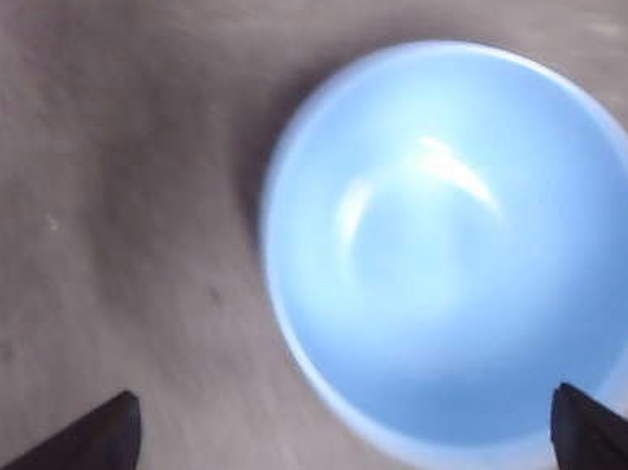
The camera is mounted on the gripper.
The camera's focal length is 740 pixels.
Estimate how far the blue bowl at column 469, row 238 sits to the left or right of the gripper tips. right: 4.6 centimetres
Need depth of the blue bowl at column 469, row 238 from the camera. about 28.7 centimetres
